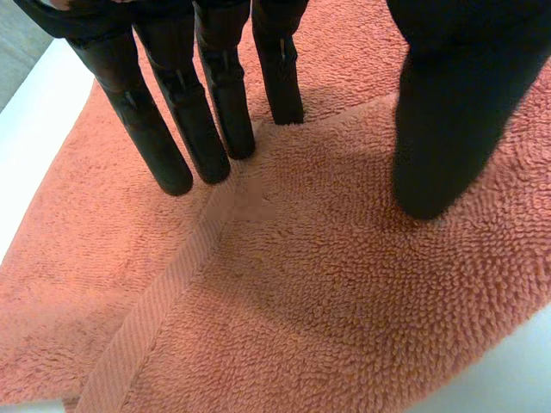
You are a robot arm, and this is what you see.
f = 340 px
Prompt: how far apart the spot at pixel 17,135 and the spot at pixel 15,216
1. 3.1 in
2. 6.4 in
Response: 2

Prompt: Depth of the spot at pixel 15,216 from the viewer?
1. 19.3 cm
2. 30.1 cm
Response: 2

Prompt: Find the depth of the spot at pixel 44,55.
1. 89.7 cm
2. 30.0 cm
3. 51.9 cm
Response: 3

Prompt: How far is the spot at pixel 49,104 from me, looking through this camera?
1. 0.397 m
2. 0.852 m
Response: 1

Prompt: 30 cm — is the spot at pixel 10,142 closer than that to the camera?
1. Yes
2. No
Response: 2

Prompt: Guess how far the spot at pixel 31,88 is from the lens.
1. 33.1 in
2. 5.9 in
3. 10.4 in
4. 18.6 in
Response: 4

